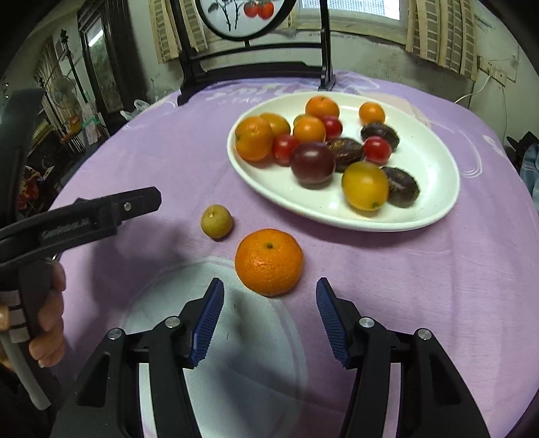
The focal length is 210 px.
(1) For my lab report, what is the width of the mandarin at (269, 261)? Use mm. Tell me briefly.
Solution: 44 millimeters
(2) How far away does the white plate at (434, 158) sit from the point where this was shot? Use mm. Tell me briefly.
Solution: Around 180 millimeters.
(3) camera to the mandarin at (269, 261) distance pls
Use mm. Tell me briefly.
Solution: Depth: 120 millimeters.
